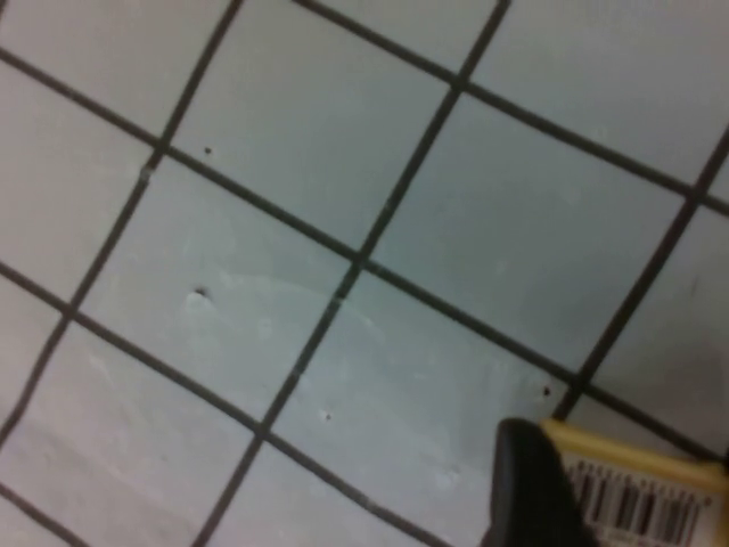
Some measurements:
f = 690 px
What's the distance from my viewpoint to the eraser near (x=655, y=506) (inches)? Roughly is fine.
Estimated at 5in.
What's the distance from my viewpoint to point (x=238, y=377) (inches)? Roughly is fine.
Estimated at 6in.
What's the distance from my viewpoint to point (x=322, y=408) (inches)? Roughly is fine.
Estimated at 6in.
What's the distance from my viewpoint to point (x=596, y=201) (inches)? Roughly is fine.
Estimated at 6in.
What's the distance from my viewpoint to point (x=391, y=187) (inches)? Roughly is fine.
Estimated at 6in.
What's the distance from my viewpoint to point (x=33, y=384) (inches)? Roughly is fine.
Estimated at 6in.
